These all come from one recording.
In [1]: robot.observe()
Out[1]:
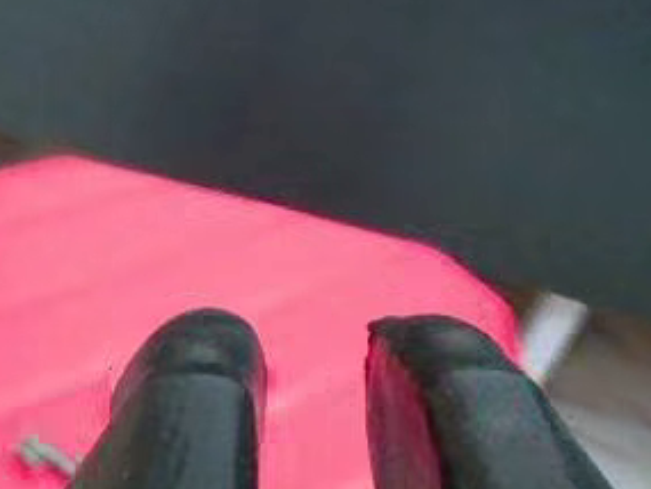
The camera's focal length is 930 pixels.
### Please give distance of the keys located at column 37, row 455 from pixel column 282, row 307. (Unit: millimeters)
They're about 137mm apart.

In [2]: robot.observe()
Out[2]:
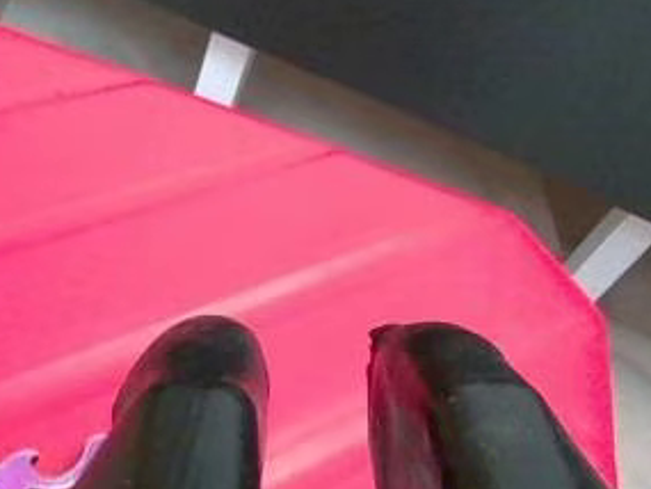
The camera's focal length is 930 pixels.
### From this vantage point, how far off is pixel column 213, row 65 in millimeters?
Roughly 821mm from the viewpoint.

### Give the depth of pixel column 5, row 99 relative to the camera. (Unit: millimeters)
Roughly 292mm from the viewpoint.

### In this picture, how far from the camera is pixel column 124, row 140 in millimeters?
The camera is 297mm from pixel column 124, row 140.

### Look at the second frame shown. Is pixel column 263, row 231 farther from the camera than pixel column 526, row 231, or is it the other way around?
The farther one is pixel column 526, row 231.

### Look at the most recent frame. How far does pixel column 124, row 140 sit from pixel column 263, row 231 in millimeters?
It's about 54mm.

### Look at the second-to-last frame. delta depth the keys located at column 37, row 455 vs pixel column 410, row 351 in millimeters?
Roughly 213mm.

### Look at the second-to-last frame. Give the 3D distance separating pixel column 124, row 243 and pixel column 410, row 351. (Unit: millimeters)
Straight line: 341mm.

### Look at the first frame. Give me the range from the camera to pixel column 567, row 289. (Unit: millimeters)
877mm, roughly.

